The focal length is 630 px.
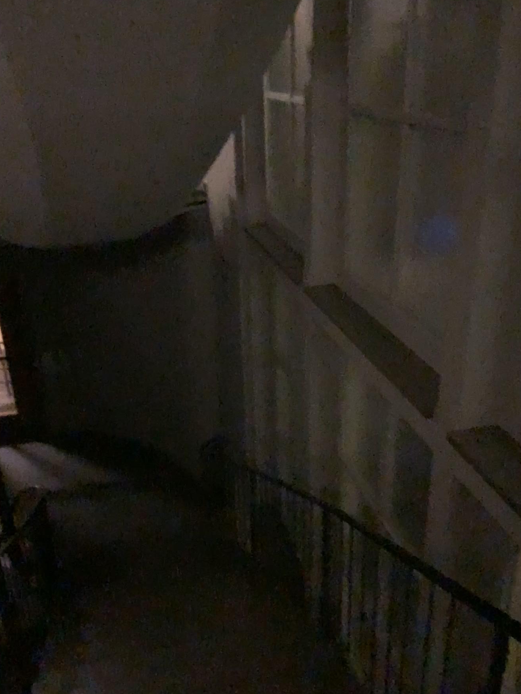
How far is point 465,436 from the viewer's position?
227 centimetres

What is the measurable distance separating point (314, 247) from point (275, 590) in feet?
7.93

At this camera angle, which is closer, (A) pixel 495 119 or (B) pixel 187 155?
(A) pixel 495 119

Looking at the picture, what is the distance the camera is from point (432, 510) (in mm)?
2451

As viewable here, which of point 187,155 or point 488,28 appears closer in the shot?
point 488,28

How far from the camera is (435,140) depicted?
223 centimetres

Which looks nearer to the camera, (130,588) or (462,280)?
(462,280)

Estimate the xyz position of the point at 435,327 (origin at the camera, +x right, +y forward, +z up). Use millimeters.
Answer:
(704, 2532, 80)

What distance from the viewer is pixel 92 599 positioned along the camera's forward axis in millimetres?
4611

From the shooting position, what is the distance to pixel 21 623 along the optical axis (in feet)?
11.5

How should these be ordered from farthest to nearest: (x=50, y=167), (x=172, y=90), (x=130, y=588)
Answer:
(x=130, y=588) > (x=50, y=167) > (x=172, y=90)

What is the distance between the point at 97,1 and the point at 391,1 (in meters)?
1.46

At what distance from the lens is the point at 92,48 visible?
2.41 metres

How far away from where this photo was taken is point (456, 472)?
2.29 meters

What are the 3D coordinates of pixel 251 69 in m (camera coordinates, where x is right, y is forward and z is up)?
(-0.04, 2.99, 1.33)

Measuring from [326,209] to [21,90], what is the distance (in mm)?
1654

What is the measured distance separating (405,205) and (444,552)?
1.47m

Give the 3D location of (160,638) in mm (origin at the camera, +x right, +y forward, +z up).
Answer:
(-598, 3824, -1734)

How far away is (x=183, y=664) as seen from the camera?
3.42 meters

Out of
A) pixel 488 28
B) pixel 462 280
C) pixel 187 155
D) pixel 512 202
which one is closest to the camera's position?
pixel 488 28

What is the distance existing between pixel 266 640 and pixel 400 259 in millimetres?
2292

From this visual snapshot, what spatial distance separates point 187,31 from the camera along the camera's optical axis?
240 cm

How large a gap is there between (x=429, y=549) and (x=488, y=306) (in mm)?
1025
